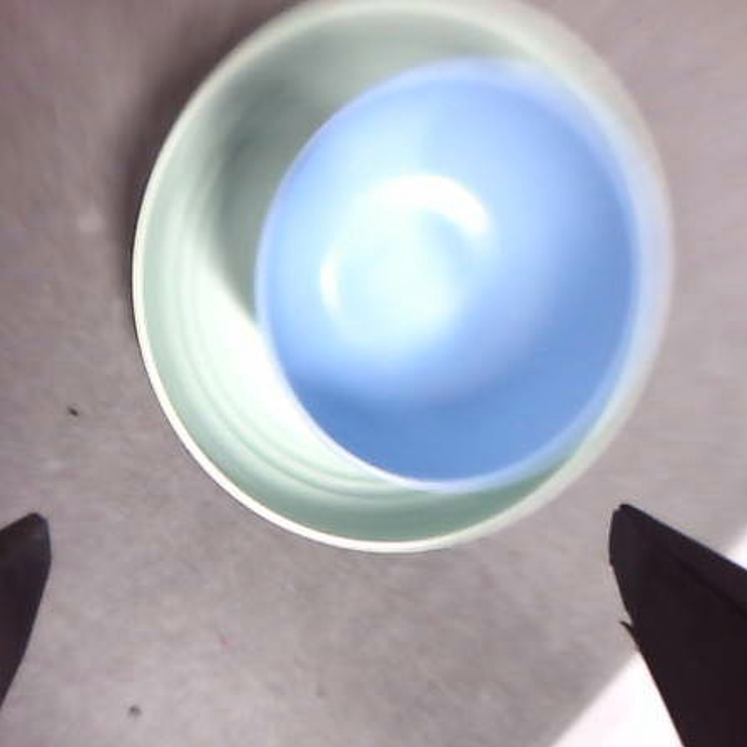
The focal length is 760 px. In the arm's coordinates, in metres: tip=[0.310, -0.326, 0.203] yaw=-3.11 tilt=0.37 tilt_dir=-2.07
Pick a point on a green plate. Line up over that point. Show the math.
Green plate: pixel (194, 330)
Where the gripper would land: (252, 408)
Error right in the picture ≈ -0.021 m
Error up in the picture ≈ 0.031 m
Picture right, in the arm's axes = (cos(yaw), sin(yaw)) = (cos(-3.11), sin(-3.11)) = (-1.000, -0.032)
Picture up, in the arm's axes = (-sin(yaw), cos(yaw)) = (0.032, -1.000)
Move = error right * picture right + error up * picture up = -0.021 * (-1.000, -0.032) + 0.031 * (0.032, -1.000) = (0.022, -0.030) m
Target = tip + move = (0.310, -0.326) + (0.022, -0.030) = (0.332, -0.356) m
Length of the move = sqrt(0.022^2 + (-0.030)^2) = 0.037 m
Lined up to begin with (within 0.02 m)? 0.037 >= 0.02, so no
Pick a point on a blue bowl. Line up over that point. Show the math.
Blue bowl: pixel (447, 273)
Where the gripper would land: (252, 408)
Error right in the picture ≈ 0.079 m
Error up in the picture ≈ 0.053 m
Picture right, in the arm's axes = (cos(yaw), sin(yaw)) = (cos(-3.11), sin(-3.11)) = (-1.000, -0.032)
Picture up, in the arm's axes = (-sin(yaw), cos(yaw)) = (0.032, -1.000)
Move = error right * picture right + error up * picture up = 0.079 * (-1.000, -0.032) + 0.053 * (0.032, -1.000) = (-0.077, -0.056) m
Target = tip + move = (0.310, -0.326) + (-0.077, -0.056) = (0.233, -0.382) m
Length of the move = sqrt((-0.077)^2 + (-0.056)^2) = 0.095 m
Lined up to begin with (within 0.02 m)? 0.095 >= 0.02, so no
